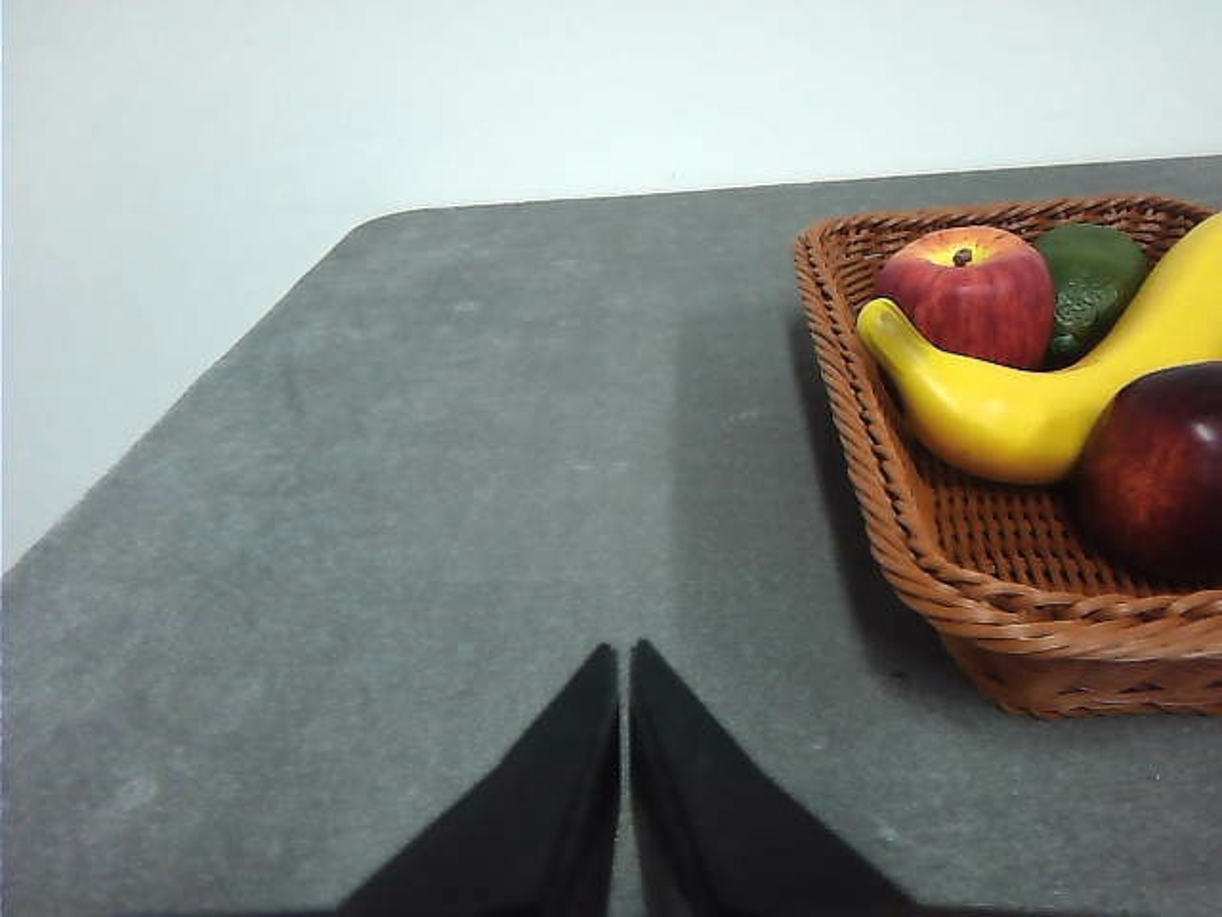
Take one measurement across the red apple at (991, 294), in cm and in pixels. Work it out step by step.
True size ~ 6.5 cm
Edges: (882, 267), (1053, 309)
Size in the image = sqrt((1053 - 882)**2 + (309 - 267)**2) = 176 px
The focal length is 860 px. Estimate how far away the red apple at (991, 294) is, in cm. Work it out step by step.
Depth = focal length * true size / size in the image = 860 * 6.5 / 176 = 31.8 cm
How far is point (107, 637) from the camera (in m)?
0.309
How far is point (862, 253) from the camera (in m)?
0.420
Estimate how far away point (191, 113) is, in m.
0.693
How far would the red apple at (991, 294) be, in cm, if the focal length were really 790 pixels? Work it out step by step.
Depth = focal length * true size / size in the image = 790 * 6.5 / 176 = 29.2 cm
